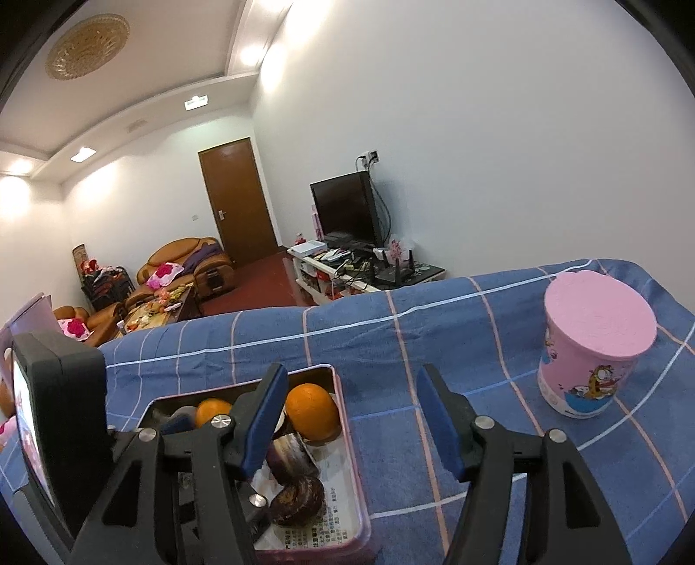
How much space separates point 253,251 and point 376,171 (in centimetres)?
326.8

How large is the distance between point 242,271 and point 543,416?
4199 mm

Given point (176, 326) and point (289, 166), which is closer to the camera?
point (176, 326)

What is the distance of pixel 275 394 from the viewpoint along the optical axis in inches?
3.75

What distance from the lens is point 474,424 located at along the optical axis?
0.072 metres

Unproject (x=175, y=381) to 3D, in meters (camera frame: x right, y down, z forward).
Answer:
(-0.222, 0.104, 0.273)

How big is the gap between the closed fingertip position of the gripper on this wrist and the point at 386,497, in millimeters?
99

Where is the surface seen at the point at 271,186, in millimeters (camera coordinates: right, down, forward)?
(-1205, -1720, 3704)

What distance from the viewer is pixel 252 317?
292 mm

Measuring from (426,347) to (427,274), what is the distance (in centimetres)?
111.4

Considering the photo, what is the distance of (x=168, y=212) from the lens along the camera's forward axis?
3.299 metres

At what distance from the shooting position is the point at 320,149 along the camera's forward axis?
196.7 centimetres

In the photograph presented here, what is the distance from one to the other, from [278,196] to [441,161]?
3.015 meters

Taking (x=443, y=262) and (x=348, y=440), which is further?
(x=443, y=262)

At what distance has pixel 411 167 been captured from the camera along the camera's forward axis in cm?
122.1

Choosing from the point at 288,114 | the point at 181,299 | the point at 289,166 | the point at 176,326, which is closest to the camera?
the point at 176,326

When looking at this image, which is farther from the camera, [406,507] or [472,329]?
[472,329]

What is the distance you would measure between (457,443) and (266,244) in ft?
14.996

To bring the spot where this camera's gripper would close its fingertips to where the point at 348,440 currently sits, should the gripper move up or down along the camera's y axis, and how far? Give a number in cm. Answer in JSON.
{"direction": "down", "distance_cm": 4.8}

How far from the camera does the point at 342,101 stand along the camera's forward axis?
144.3 centimetres

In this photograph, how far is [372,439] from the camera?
0.630 feet

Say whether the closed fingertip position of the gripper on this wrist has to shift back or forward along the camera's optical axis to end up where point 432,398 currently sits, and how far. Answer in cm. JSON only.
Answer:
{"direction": "back", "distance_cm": 3.7}

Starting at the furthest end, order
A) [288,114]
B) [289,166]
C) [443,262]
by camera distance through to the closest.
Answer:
[289,166] → [288,114] → [443,262]

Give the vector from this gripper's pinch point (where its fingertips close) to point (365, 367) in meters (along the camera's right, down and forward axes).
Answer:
(0.012, 0.026, 0.112)

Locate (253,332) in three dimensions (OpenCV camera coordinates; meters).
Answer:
(-0.107, 0.037, 0.278)

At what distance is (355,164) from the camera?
1543 mm

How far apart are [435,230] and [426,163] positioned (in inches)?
13.45
